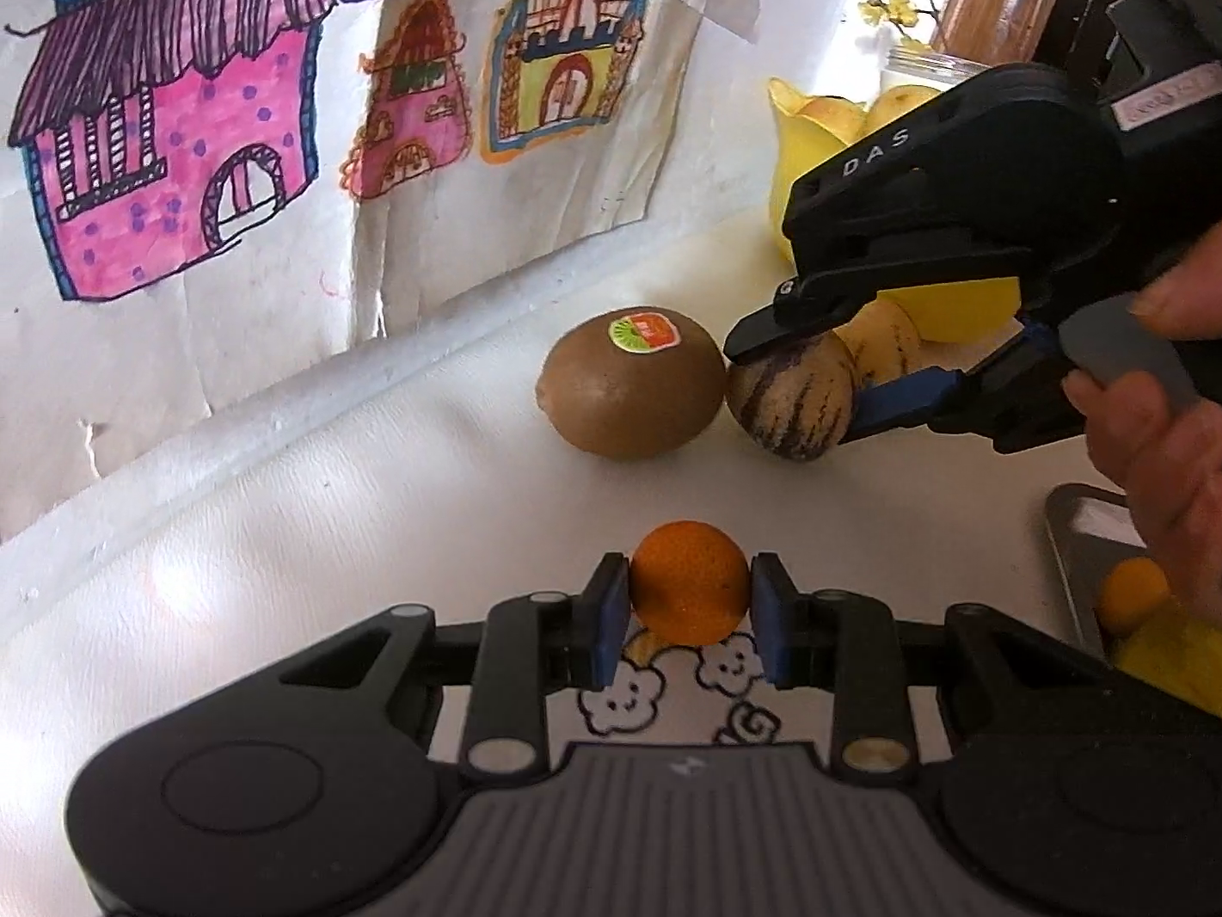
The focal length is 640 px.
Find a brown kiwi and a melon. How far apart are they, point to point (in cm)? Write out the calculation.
Brown kiwi: pixel (630, 392), depth ≈ 19.8 cm
Melon: pixel (791, 399), depth ≈ 20.9 cm
Gap across the image ≈ 5.2 cm
Depth gap = 20.9 - 19.8 = 1.1 cm
Straight-line distance = sqrt(gap across the image^2 + depth gap^2) = sqrt(5.2^2 + 1.1^2) = 5.3 cm
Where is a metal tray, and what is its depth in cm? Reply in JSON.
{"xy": [1086, 533], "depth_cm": 26.2}
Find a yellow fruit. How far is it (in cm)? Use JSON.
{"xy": [1181, 659], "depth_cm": 15.8}
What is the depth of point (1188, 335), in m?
0.10
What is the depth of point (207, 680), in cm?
11.4
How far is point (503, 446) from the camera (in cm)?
20.9
